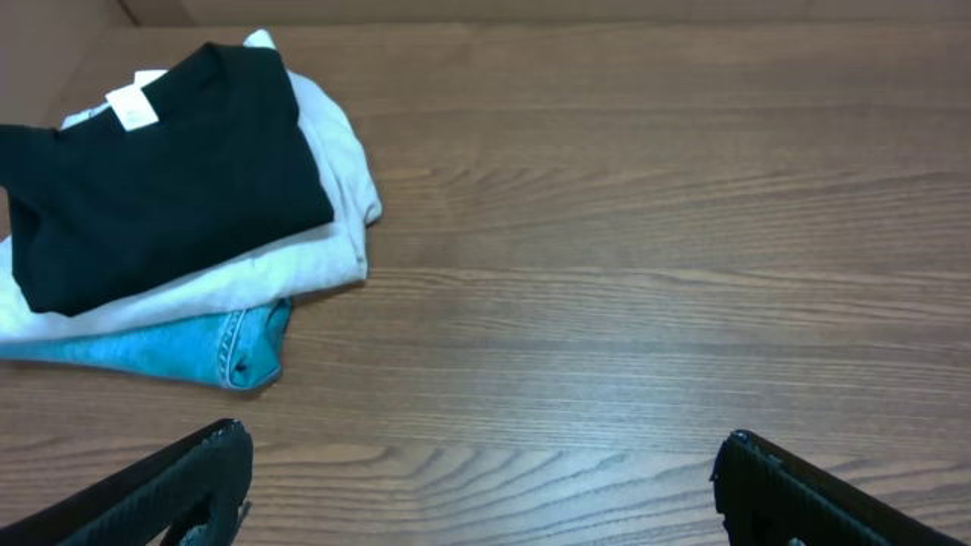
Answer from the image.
<question>Please say if the black garment at pixel <143, 203> is on the left or right of the tool.
[A] right [B] left</question>
<answer>[B]</answer>
<question>The black garment at pixel <143, 203>: still ahead of the fingertips after they advance 200 mm in the direction they face?
[A] No [B] Yes</question>
<answer>[B]</answer>
